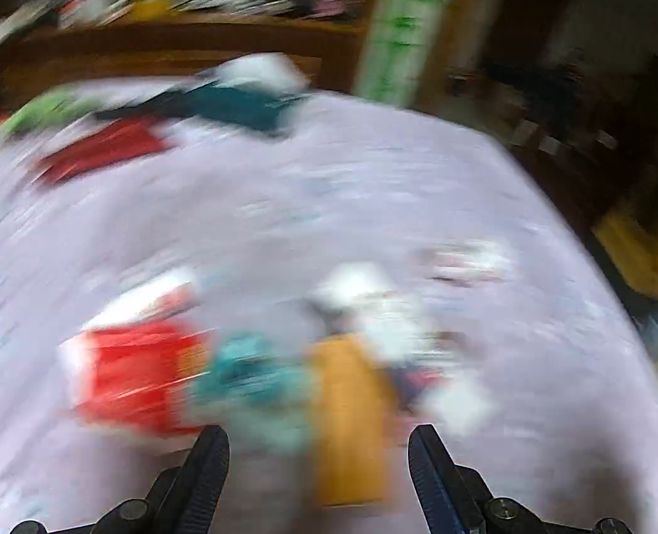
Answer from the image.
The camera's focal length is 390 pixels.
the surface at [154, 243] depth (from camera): 12.4 in
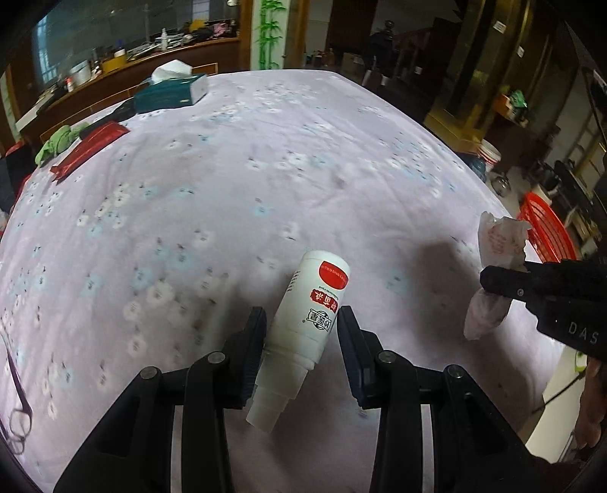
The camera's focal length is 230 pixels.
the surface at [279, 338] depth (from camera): 4.0 in
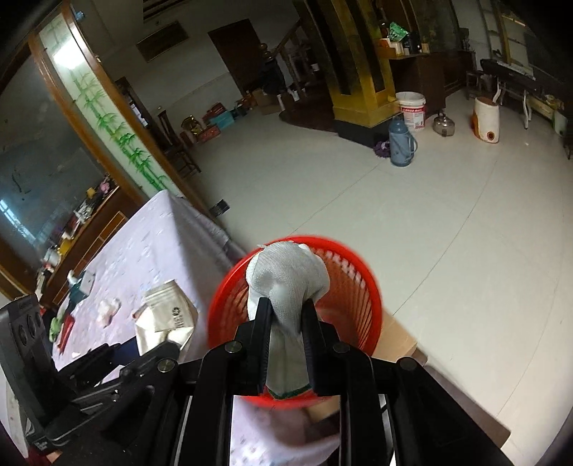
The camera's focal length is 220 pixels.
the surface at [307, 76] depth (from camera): 98.7 in
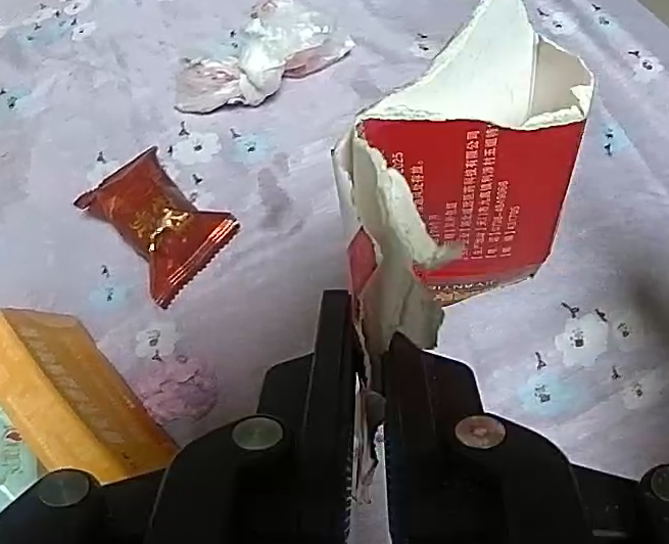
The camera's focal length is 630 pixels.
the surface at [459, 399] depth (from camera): 3.5 in
